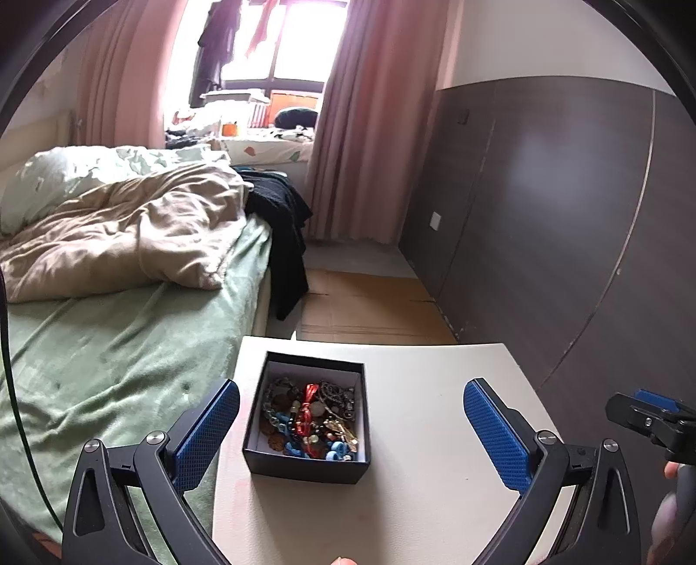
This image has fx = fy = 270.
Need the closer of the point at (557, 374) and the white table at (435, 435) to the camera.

The white table at (435, 435) is the nearer one.

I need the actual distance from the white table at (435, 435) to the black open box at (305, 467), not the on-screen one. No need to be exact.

16 centimeters

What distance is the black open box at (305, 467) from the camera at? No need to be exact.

The black open box at (305, 467) sits about 19 centimeters away.

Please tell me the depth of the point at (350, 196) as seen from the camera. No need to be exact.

Roughly 157 centimeters.

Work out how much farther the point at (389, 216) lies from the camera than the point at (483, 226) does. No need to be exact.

Around 68 centimeters deeper.

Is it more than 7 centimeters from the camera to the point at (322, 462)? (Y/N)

Y

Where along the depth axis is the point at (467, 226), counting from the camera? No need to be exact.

109 centimeters from the camera.

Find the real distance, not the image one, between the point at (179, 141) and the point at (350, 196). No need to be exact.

125 centimeters

